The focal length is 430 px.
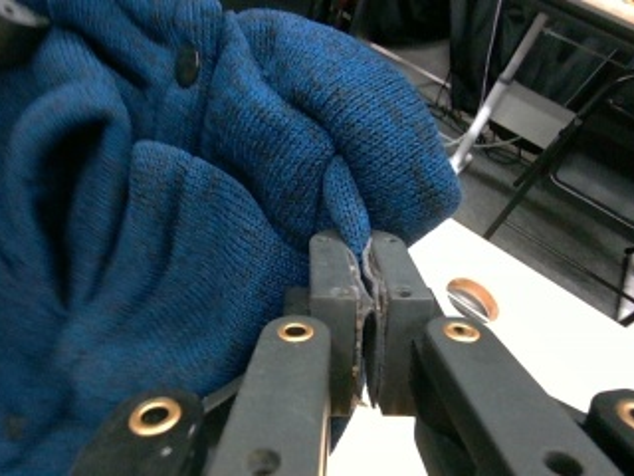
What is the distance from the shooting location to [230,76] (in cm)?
13.3

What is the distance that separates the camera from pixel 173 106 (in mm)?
143

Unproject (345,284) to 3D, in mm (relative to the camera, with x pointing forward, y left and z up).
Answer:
(84, -6, -9)

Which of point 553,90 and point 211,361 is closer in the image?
point 211,361

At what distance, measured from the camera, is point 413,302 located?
7.8 cm

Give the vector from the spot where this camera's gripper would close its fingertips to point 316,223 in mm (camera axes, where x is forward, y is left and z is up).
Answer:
(5, 8, 10)

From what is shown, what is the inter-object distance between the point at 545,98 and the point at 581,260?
2.019 ft

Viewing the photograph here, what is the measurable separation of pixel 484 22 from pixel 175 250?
2060 mm

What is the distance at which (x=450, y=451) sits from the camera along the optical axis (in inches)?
2.58

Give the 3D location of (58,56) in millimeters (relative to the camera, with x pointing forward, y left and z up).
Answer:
(138, 84, 59)

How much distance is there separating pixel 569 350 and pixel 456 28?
6.187 feet

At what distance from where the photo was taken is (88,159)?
5.57 inches

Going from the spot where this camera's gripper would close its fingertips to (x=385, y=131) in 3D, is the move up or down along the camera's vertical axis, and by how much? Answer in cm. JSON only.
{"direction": "up", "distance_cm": 3.4}

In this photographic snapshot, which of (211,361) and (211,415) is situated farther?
(211,361)

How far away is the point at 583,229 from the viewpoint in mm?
1758

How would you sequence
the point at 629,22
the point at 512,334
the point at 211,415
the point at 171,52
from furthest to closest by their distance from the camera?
1. the point at 629,22
2. the point at 512,334
3. the point at 171,52
4. the point at 211,415

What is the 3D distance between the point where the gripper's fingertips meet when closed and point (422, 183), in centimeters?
2.9

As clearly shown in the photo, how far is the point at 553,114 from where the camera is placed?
1490 mm

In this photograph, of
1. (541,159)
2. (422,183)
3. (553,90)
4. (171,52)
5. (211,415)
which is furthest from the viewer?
(553,90)

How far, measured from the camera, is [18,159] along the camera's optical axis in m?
0.14

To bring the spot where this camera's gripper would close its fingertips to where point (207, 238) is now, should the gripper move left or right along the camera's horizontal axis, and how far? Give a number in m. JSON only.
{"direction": "left", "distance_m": 0.043}

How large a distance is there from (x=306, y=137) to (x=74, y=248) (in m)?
0.09

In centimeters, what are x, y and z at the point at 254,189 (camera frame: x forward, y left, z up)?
(13.3, 1.9, 1.5)

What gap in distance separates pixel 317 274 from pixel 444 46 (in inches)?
89.80

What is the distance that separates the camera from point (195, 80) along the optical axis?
14.2cm

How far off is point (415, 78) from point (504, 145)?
2.126ft

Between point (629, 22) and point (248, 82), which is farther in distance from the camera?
point (629, 22)
